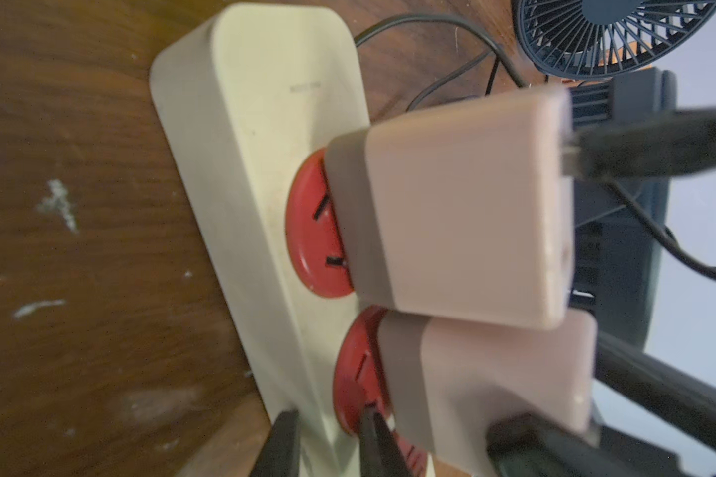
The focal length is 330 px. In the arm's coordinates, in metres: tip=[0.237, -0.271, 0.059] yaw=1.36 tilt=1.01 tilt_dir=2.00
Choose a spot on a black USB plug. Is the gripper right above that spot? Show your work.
Black USB plug: pixel (654, 147)
Where the gripper would land: (326, 418)
Offset right in the image ≈ -0.001 m
Offset up in the image ≈ 0.060 m
Image right, in the arm's axes = (cos(yaw), sin(yaw)) = (cos(1.36), sin(1.36)) = (0.209, 0.978)
Image up, in the arm's axes = (-sin(yaw), cos(yaw)) = (-0.978, 0.209)
Move = offset right * image right + offset up * image up = -0.001 * (0.209, 0.978) + 0.060 * (-0.978, 0.209) = (-0.059, 0.012) m
Target = tip + move = (0.237, -0.271) + (-0.059, 0.012) = (0.178, -0.259) m
Length of the move = sqrt((-0.059)^2 + 0.012^2) = 0.060 m
Lined up (within 0.02 m)? 0.060 >= 0.02, so no
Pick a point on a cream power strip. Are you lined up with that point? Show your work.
Cream power strip: pixel (262, 111)
Where the gripper would land: (326, 418)
Offset right in the image ≈ -0.029 m
Offset up in the image ≈ 0.074 m
Image right, in the arm's axes = (cos(yaw), sin(yaw)) = (cos(1.36), sin(1.36)) = (0.209, 0.978)
Image up, in the arm's axes = (-sin(yaw), cos(yaw)) = (-0.978, 0.209)
Move = offset right * image right + offset up * image up = -0.029 * (0.209, 0.978) + 0.074 * (-0.978, 0.209) = (-0.078, -0.013) m
Target = tip + move = (0.237, -0.271) + (-0.078, -0.013) = (0.159, -0.284) m
Length of the move = sqrt((-0.078)^2 + (-0.013)^2) = 0.079 m
Lined up (within 0.02 m)? 0.079 >= 0.02, so no
